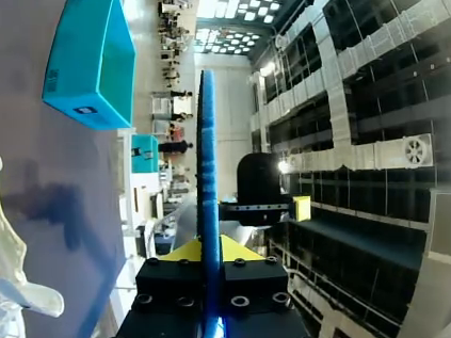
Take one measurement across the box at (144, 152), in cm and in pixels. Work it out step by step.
Actual size ≈ 27.3 cm
Edge pixels: (144, 134), (145, 171)
Size in pixels = √((145 − 144)² + (171 − 134)²) = 37 px
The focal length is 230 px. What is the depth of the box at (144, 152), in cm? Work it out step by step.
Depth = focal length × actual size / size in pixels = 230 × 27.3 / 37 = 169.7 cm
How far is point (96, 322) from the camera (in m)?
0.479
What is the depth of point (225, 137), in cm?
745.6
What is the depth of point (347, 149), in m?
4.542
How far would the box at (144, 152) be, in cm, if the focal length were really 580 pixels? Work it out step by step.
Depth = focal length × actual size / size in pixels = 580 × 27.3 / 37 = 427.9 cm
